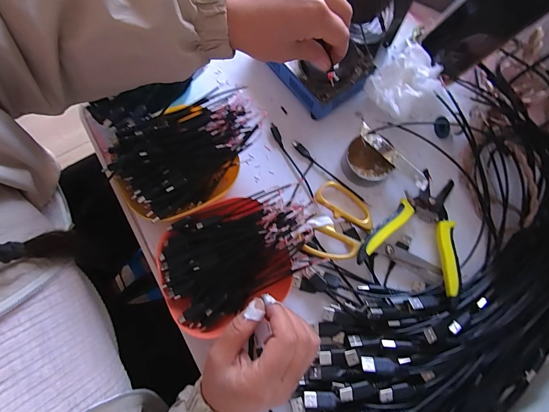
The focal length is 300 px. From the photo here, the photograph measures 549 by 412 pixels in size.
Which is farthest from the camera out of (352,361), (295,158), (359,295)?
(295,158)

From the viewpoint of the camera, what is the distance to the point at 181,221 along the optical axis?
0.345 m

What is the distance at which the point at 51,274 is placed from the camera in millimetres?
255

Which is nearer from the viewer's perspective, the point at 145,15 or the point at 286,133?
the point at 145,15

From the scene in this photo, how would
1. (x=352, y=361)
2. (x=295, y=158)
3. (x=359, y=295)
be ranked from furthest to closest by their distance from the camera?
(x=295, y=158) > (x=359, y=295) > (x=352, y=361)

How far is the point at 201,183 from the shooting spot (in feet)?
1.164

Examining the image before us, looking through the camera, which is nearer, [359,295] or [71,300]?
[71,300]

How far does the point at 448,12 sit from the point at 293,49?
0.265m

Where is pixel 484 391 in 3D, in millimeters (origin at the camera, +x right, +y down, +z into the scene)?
(213, 188, 307)

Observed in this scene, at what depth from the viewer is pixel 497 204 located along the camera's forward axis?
376 millimetres

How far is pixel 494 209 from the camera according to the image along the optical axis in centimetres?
37.6

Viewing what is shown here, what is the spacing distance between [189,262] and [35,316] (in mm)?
132

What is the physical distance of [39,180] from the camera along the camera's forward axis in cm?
28.7

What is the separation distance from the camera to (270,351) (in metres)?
0.241

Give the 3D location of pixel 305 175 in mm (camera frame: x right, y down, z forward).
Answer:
(40, -39, 394)

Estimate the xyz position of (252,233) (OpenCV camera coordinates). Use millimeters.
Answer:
(-24, 29, 322)

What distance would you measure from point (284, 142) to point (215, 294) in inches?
8.24

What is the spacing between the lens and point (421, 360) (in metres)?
0.306

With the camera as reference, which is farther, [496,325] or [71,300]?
[496,325]

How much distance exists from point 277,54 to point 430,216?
258mm

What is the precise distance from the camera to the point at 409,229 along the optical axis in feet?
1.225

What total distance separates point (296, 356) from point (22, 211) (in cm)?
26.2

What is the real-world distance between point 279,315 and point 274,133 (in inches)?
9.43
